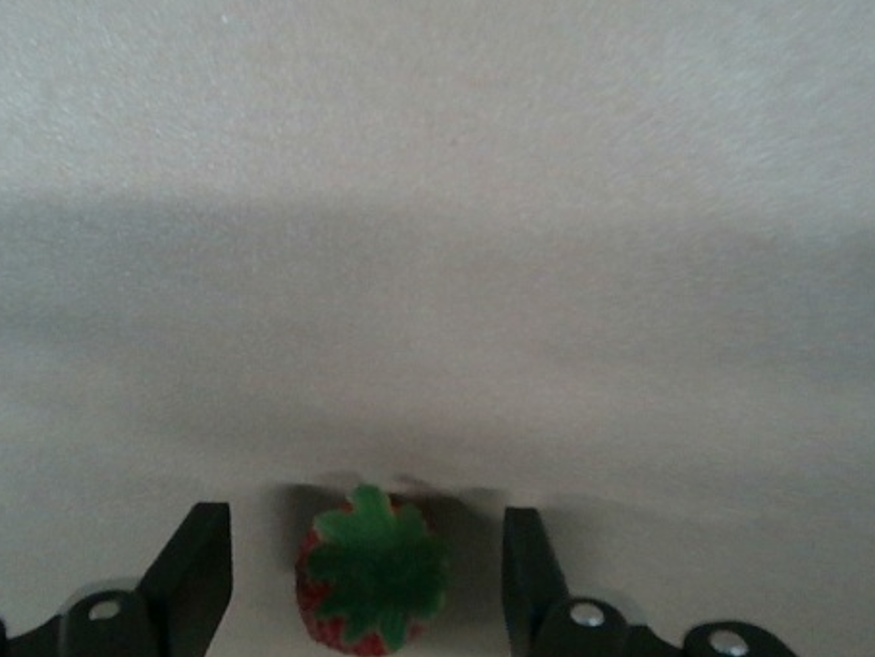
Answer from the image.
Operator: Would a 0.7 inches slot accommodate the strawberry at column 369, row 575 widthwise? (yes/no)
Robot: No
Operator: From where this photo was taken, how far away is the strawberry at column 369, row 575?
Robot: It's roughly 14.9 centimetres from the lens.
